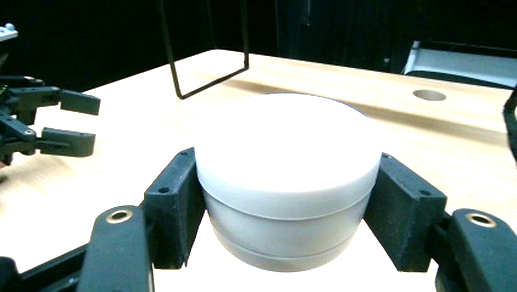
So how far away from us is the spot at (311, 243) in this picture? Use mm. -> 69 mm.
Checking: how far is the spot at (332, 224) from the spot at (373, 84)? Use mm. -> roughly 491 mm
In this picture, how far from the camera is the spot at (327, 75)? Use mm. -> Estimated at 538 mm.
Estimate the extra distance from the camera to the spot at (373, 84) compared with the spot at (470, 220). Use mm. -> Roughly 435 mm.
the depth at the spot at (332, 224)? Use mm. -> Looks like 68 mm.
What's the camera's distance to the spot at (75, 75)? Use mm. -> About 1013 mm.
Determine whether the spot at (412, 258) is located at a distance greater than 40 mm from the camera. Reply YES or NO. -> YES
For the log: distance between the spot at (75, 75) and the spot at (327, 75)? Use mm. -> Roughly 974 mm in a straight line.
